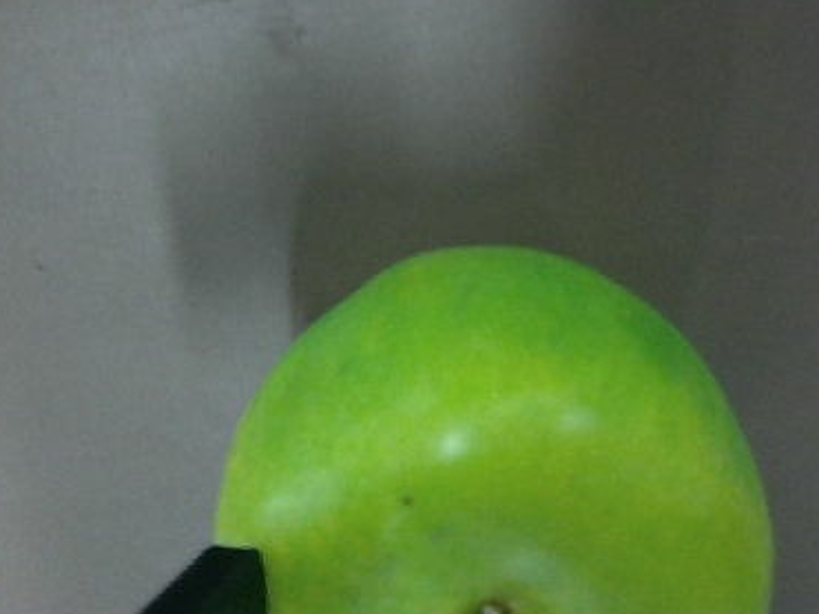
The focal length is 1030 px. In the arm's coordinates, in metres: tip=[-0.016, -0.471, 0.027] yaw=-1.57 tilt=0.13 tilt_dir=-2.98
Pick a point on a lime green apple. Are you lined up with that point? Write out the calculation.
Lime green apple: pixel (501, 471)
Going straight down, the gripper lands at: (552, 523)
Gap right in the image: about -0.008 m
Gap up in the image: about 0.023 m
Image right, in the arm's axes = (cos(yaw), sin(yaw)) = (cos(-1.57), sin(-1.57)) = (0.001, -1.000)
Image up, in the arm's axes = (-sin(yaw), cos(yaw)) = (1.000, 0.001)
Move = gap right * image right + gap up * image up = -0.008 * (0.001, -1.000) + 0.023 * (1.000, 0.001) = (0.023, 0.008) m
Goal = tip + move = (-0.016, -0.471) + (0.023, 0.008) = (0.007, -0.463) m
Length of the move = sqrt(0.023^2 + 0.008^2) = 0.024 m
Lined up (within 0.02 m)? 0.024 >= 0.02, so no
